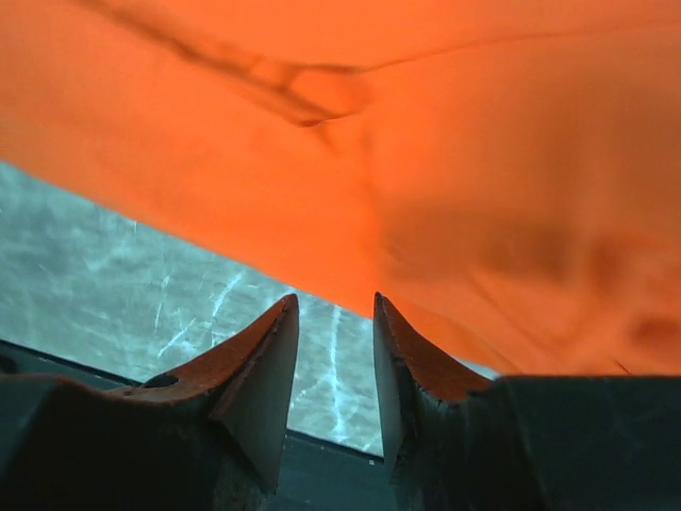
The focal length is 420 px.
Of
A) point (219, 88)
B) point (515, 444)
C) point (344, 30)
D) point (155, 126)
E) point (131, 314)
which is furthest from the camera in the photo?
point (131, 314)

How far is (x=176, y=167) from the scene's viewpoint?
0.22m

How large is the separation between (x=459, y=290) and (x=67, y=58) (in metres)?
0.24

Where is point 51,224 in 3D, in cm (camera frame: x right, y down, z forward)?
(-19.0, -1.9, 26.5)

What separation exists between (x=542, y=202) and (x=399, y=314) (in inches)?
4.23

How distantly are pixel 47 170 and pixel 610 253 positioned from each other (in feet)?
1.02

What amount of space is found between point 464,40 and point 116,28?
0.17 metres

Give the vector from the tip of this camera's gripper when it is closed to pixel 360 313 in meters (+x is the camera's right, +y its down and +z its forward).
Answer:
(0.012, 0.016, 0.094)

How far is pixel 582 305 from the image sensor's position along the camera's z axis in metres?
0.20

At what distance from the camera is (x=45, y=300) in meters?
0.29

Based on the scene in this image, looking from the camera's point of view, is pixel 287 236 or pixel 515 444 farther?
pixel 287 236

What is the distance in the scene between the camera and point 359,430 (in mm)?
289

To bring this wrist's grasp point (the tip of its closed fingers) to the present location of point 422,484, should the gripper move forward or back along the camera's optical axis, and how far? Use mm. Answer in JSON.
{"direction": "back", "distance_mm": 82}

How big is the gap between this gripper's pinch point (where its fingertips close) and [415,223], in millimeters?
77

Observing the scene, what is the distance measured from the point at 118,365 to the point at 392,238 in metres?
0.23

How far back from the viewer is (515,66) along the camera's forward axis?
6.36 inches

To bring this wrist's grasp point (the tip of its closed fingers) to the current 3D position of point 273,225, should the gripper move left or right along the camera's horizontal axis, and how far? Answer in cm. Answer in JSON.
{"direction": "left", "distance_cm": 3.5}

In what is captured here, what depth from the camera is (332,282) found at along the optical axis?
237 mm

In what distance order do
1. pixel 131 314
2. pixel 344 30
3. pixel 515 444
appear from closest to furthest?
pixel 515 444, pixel 344 30, pixel 131 314

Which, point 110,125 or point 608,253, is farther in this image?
point 110,125

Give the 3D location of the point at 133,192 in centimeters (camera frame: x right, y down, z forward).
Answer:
(-12.3, -3.5, 23.7)

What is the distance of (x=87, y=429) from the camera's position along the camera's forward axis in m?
0.04

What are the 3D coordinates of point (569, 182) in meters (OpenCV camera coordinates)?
(0.097, -0.031, 0.183)

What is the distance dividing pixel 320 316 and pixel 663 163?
18.5 cm

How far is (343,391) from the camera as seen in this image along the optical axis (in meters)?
0.28

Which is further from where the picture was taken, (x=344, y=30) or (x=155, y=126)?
(x=155, y=126)

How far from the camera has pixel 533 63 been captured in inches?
6.29
